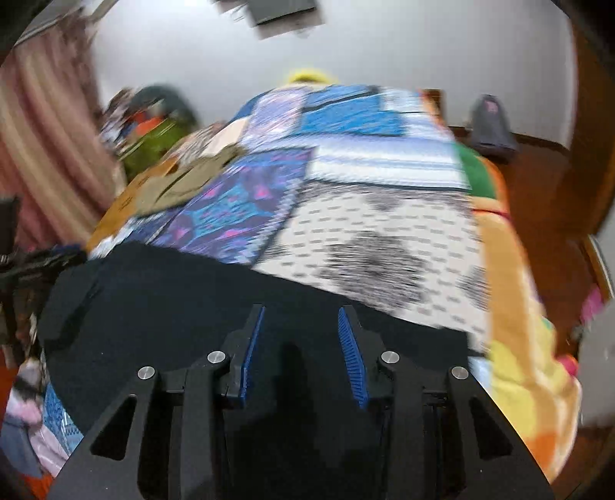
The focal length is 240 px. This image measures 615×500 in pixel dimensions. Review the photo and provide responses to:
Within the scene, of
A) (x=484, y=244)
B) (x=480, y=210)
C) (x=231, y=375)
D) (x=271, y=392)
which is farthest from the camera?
(x=480, y=210)

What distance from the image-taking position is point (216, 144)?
0.639m

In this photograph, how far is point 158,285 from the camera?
21.0 centimetres

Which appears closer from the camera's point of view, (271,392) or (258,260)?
(271,392)

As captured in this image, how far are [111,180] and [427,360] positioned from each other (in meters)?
2.070

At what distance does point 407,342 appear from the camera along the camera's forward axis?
0.155 metres

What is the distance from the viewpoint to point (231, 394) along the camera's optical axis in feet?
0.202

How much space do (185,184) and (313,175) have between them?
1.063 ft

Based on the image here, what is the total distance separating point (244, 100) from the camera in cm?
137.8

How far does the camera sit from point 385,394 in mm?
61

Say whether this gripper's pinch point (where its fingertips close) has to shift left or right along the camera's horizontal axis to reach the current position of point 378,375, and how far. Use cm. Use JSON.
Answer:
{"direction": "right", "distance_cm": 2.5}

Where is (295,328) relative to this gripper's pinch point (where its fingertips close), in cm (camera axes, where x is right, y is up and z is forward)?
(-0.4, -1.3, 2.7)

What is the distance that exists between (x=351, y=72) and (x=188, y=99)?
1191 millimetres

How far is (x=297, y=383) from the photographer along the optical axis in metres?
0.133

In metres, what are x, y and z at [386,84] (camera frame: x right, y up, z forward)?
(0.540, 1.061, 1.123)

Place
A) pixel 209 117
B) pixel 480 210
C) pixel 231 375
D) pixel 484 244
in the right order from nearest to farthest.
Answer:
pixel 231 375, pixel 484 244, pixel 480 210, pixel 209 117

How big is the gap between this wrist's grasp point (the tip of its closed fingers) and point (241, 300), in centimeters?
7.0

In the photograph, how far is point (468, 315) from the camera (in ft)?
0.560

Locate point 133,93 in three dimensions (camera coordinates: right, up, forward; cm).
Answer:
(-138.7, 135.0, 125.6)

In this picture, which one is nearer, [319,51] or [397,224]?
[397,224]

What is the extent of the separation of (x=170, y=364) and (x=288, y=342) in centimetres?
9.6

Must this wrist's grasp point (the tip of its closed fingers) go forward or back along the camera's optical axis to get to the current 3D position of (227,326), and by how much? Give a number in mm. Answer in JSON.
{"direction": "forward", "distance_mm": 37}

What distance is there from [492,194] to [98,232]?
1.174 m

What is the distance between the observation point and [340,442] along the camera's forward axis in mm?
108

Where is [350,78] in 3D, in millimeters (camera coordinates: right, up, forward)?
(315, 1092, 1149)

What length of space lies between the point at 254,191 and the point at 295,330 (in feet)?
0.804

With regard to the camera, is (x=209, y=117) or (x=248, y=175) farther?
(x=209, y=117)
